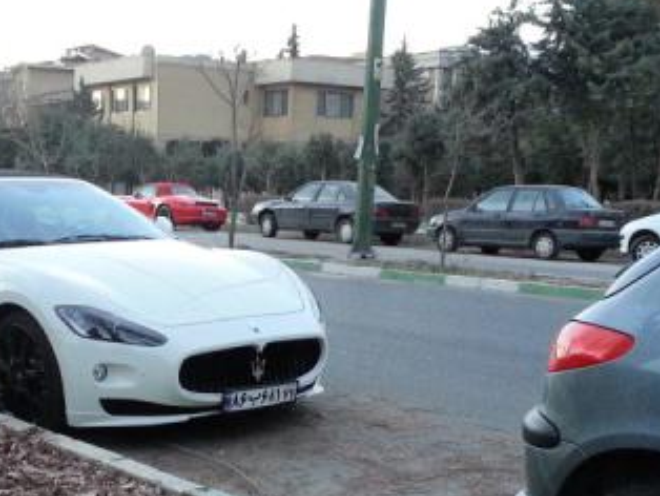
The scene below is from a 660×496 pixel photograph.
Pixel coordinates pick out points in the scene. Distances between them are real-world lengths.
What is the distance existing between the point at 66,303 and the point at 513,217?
763 inches

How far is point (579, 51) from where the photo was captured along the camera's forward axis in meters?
36.5

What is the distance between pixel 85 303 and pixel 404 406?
2.47 metres

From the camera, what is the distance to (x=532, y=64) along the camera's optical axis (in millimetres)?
37572

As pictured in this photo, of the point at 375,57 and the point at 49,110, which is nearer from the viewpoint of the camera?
the point at 375,57

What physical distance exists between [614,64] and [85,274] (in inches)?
1265

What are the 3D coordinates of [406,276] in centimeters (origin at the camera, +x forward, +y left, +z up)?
(1723, -114, -44)

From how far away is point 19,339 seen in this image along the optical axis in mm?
6314

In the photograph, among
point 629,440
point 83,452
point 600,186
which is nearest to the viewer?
point 629,440

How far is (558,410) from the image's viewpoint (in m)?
3.86

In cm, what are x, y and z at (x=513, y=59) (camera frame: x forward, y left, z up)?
(3768, -581, 596)

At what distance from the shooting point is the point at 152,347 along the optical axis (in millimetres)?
5838

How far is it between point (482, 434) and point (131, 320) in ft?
7.39

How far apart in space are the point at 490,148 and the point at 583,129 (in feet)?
13.4

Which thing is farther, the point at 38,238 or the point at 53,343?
the point at 38,238

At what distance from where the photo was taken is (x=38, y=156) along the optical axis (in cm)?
3058

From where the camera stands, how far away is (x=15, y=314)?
6297 millimetres

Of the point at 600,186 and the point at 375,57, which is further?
the point at 600,186

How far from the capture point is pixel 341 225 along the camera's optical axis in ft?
94.8

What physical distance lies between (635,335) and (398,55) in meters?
51.9

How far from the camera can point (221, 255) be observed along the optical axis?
23.2ft

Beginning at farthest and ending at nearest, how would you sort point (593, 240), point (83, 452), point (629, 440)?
1. point (593, 240)
2. point (83, 452)
3. point (629, 440)

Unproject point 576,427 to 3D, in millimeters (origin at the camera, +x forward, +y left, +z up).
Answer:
(3755, -801, -588)
